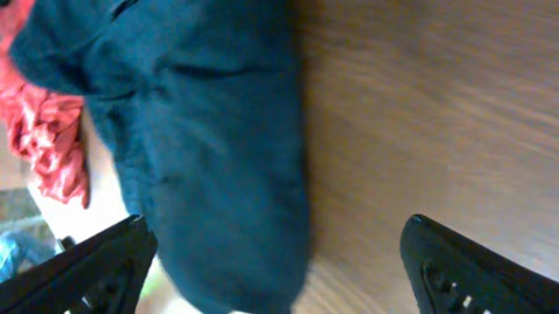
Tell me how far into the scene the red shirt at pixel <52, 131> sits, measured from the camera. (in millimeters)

465 mm.

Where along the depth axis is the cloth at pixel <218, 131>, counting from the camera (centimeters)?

17 cm.

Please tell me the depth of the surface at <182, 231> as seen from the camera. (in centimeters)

18 cm.

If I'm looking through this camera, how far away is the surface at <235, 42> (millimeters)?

159 mm.

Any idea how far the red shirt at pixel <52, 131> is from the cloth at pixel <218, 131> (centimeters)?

45 cm.

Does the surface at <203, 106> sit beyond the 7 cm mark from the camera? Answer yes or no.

Yes.

